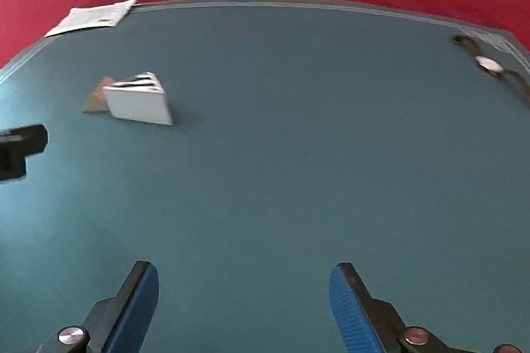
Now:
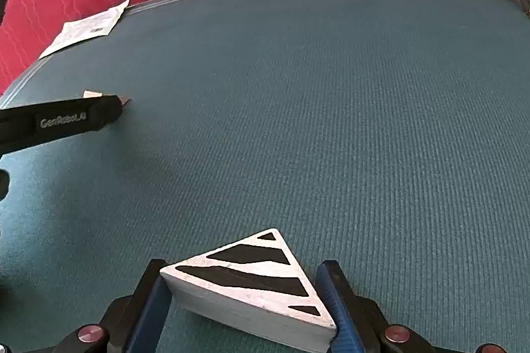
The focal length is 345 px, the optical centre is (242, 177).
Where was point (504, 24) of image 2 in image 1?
[451, 68]
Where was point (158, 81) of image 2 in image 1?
[162, 75]
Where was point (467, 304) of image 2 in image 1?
[379, 249]
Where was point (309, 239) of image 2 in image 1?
[272, 196]
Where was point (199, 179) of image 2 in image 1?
[194, 150]
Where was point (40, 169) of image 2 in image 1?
[55, 131]
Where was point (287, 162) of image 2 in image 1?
[261, 146]
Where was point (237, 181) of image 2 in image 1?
[223, 154]
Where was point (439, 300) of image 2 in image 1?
[359, 243]
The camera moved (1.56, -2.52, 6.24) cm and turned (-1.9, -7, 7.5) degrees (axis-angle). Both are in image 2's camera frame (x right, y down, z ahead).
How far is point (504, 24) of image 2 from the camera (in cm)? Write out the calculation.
Match in image 1: (451, 68)
Lens distortion: too large to triangulate
Estimated depth: about 21.3 cm
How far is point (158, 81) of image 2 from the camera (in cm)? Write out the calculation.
Match in image 1: (162, 75)
Lens distortion: too large to triangulate
Estimated depth: about 27.0 cm
